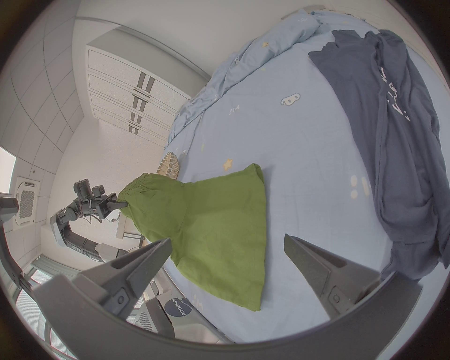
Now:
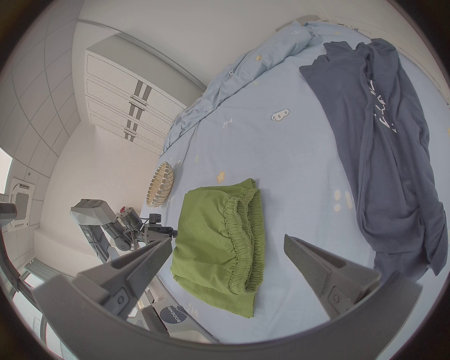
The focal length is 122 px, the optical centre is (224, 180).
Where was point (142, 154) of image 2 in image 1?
[147, 146]
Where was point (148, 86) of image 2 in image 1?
[151, 78]
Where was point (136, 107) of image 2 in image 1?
[140, 100]
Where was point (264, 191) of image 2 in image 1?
[274, 177]
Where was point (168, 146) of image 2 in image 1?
[173, 137]
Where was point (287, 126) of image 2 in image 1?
[299, 110]
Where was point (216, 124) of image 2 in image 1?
[223, 112]
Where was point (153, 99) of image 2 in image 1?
[157, 91]
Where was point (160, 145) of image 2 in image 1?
[165, 137]
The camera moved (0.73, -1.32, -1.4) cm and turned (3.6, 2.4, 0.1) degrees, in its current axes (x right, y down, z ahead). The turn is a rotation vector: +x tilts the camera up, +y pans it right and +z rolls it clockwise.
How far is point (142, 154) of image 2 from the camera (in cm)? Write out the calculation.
Same point in image 1: (147, 146)
Lens distortion: too large to triangulate
Depth ≈ 226.1 cm
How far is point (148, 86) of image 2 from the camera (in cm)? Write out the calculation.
Same point in image 1: (151, 78)
Lens distortion: too large to triangulate
Depth ≈ 98.6 cm
